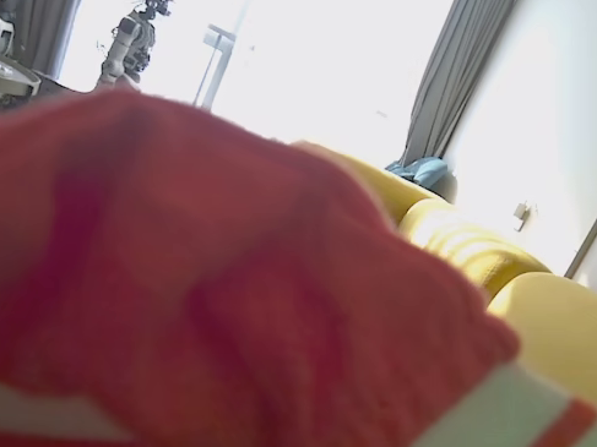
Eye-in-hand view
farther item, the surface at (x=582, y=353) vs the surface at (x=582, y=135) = The surface at (x=582, y=135)
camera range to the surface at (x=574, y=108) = 2.48 meters
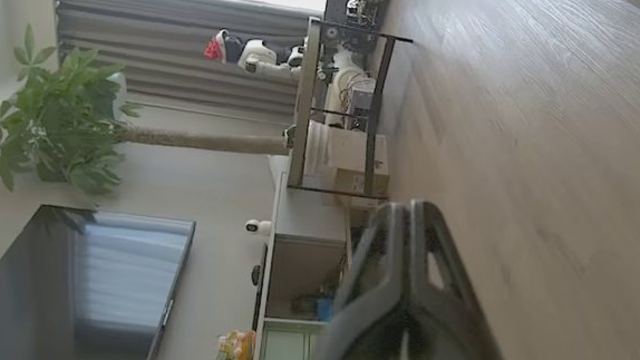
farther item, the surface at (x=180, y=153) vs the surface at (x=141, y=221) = The surface at (x=180, y=153)
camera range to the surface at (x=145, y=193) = 3.32 meters
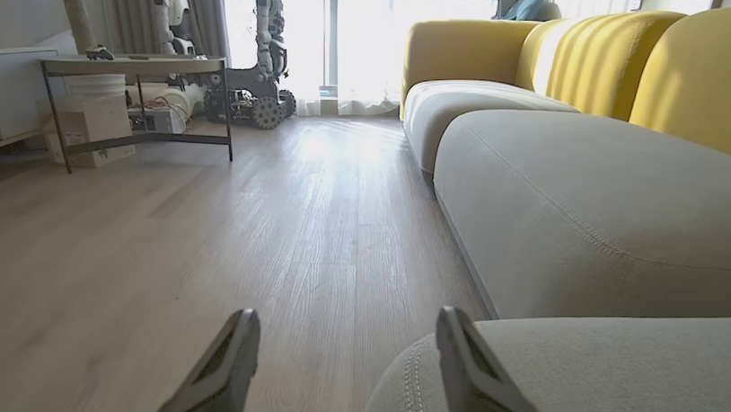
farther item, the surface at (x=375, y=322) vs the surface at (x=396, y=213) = The surface at (x=396, y=213)
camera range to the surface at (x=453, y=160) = 1.32 meters
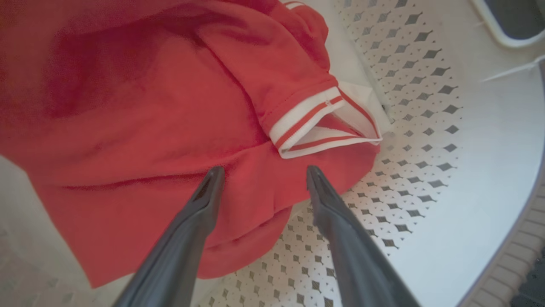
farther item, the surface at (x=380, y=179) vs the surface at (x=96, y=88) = The surface at (x=380, y=179)
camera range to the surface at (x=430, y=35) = 0.12 meters
